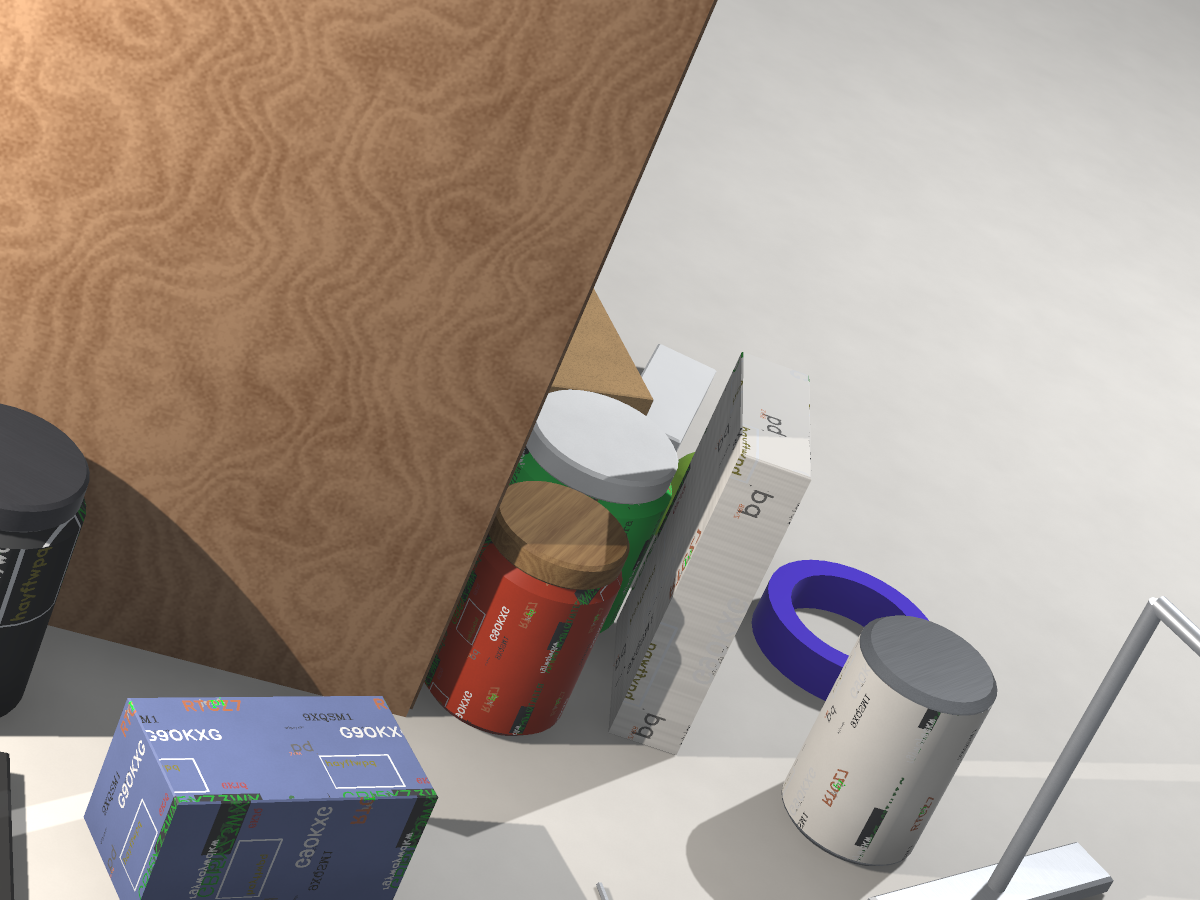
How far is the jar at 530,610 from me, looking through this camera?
1.52 m.
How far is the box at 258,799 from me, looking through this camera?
1.34 m.
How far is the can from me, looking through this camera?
1.54 m.
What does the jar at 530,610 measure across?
0.07 m.
